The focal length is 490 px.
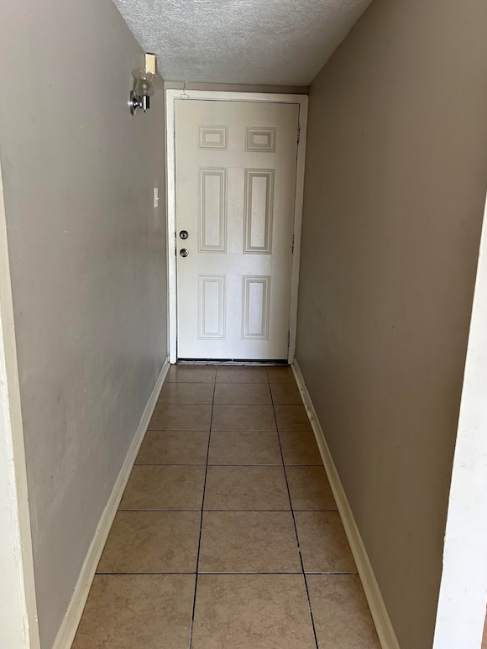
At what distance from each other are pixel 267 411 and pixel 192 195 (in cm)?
168

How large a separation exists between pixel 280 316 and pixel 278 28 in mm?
2079

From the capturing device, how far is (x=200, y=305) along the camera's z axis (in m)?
3.82

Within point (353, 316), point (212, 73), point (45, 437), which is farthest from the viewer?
point (212, 73)

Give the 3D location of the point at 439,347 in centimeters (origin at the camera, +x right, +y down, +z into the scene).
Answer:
(48, 6, 118)

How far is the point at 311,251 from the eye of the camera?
321 centimetres

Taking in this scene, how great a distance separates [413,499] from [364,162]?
1.26m

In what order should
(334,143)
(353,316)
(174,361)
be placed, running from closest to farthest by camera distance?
(353,316) < (334,143) < (174,361)

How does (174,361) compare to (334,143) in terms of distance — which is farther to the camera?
(174,361)

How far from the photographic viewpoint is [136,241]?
254cm

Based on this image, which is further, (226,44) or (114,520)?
(226,44)

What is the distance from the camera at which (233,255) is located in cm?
373

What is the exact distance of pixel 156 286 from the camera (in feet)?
10.6

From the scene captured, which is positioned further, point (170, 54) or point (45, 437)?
point (170, 54)

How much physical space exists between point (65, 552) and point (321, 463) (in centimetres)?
137

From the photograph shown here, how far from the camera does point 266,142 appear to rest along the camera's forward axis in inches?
140

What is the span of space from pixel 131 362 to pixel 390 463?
1414 millimetres

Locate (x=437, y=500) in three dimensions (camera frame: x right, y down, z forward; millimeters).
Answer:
(471, 427, 1171)

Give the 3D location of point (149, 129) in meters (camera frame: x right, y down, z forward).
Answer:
(-0.55, -1.13, 2.85)

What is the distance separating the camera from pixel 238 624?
5.08 ft

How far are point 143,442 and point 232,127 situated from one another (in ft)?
7.45

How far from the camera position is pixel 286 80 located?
3.29 meters

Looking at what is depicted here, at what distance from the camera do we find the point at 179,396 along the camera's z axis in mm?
3274
